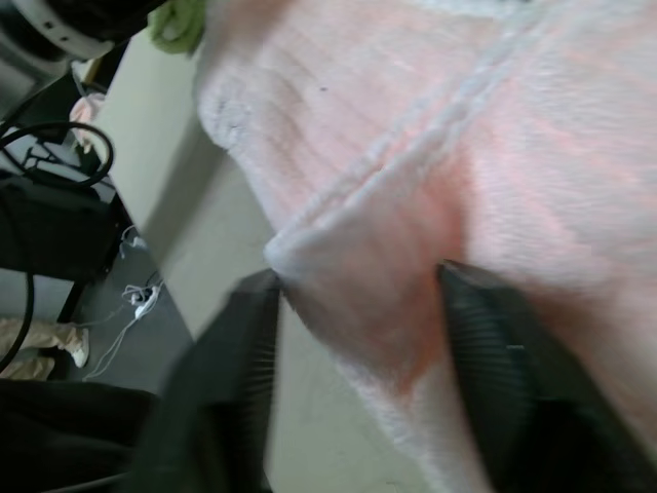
From the viewpoint, the spot at pixel [346, 463] is farther than the spot at pixel [517, 230] by approximately 4.3 centimetres.
From the viewpoint, the spot at pixel [219, 226] is farther than the spot at pixel [543, 273] by approximately 15.9 centimetres.
The estimated depth of the spot at pixel [552, 241] from the camera is 8.5 centimetres.
In this image, the depth of the spot at pixel [234, 319] is roughly 7.5 centimetres.
Going straight from the spot at pixel [234, 319] to the spot at pixel [543, 273] covers 6.5 centimetres.
The range from the camera to the spot at pixel [250, 287] is 8.5 centimetres.
